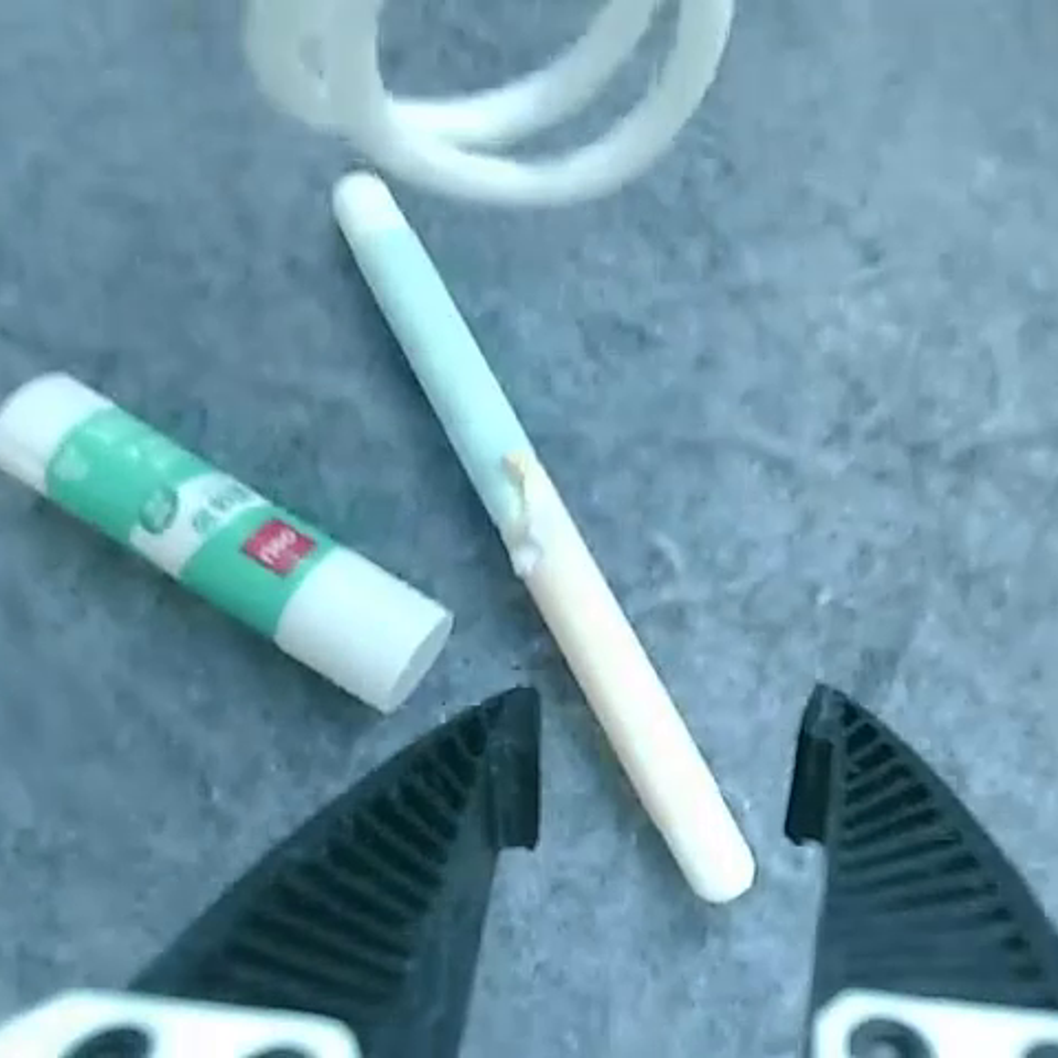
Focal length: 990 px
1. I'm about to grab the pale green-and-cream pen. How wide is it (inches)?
0.5 inches
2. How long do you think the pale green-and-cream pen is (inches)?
5.7 inches
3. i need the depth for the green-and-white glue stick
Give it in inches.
6.3 inches
